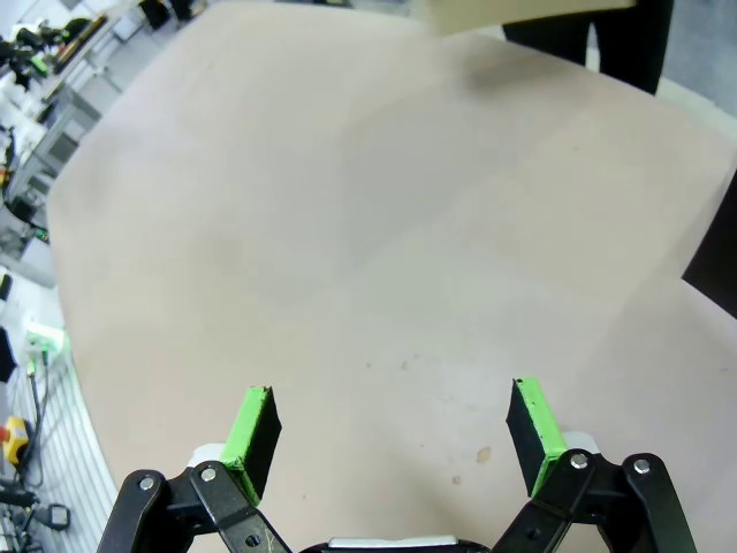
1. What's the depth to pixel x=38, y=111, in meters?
1.919 meters
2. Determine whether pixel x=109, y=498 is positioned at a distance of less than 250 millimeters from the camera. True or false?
False
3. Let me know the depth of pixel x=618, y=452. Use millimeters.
202 millimeters
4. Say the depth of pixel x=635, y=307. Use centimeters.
23.0 centimeters
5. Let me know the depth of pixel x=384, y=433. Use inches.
10.4 inches
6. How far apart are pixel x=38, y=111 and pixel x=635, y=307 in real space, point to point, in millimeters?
3070 millimeters
